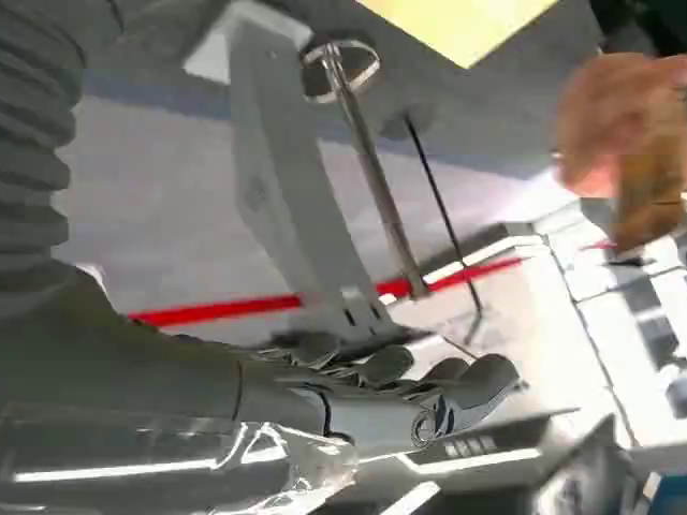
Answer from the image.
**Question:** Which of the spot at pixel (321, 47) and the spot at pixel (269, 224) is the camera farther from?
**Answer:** Looking at the spot at pixel (321, 47) and the spot at pixel (269, 224), the one further back is the spot at pixel (321, 47).

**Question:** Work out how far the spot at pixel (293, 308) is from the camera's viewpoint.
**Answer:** Relative to the camera, the spot at pixel (293, 308) sits at a depth of 1.21m.

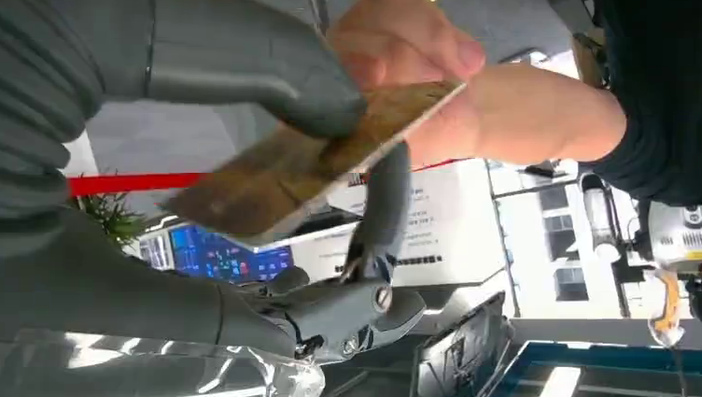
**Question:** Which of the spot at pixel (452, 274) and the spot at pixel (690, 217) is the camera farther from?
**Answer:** Looking at the spot at pixel (452, 274) and the spot at pixel (690, 217), the one further back is the spot at pixel (452, 274).

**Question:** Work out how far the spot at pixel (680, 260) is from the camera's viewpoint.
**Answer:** Relative to the camera, the spot at pixel (680, 260) sits at a depth of 1.41m.

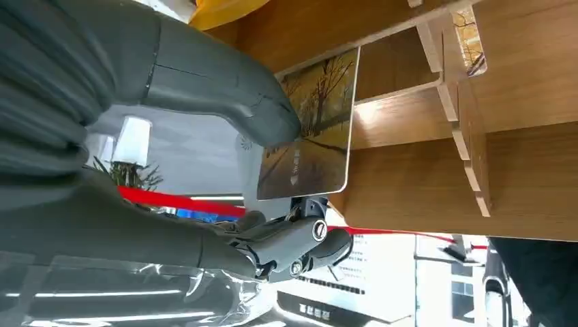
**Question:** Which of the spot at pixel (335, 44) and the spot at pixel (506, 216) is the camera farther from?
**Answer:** Looking at the spot at pixel (335, 44) and the spot at pixel (506, 216), the one further back is the spot at pixel (506, 216).

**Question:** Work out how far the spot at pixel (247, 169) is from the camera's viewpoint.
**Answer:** Relative to the camera, the spot at pixel (247, 169) sits at a depth of 1.30m.

